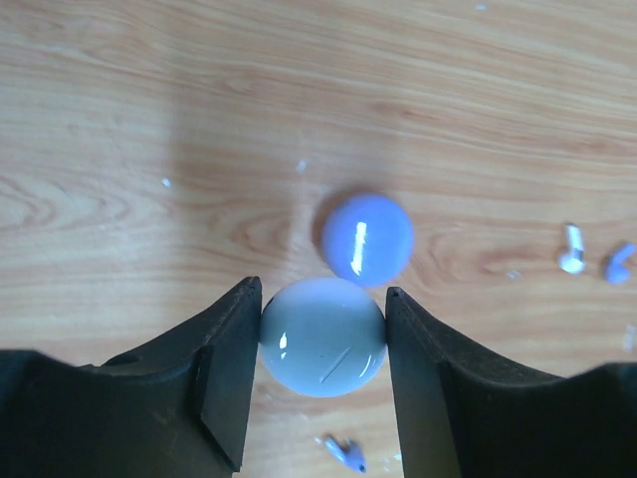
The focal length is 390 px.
[INFO] depth at the point at [294, 426] (inches): 9.5
[INFO] the point at [189, 450] camera distance (inches): 2.8
[INFO] the point at [432, 221] range from camera (inches): 9.1
[INFO] viewer distance to the point at [510, 328] (inches): 10.9
[INFO] camera-to-point at [146, 44] distance (inches): 6.3
[INFO] 3D dist the point at [579, 24] to the point at [511, 287] (inches): 6.5
[INFO] depth reading for the point at [579, 24] (inches): 8.8
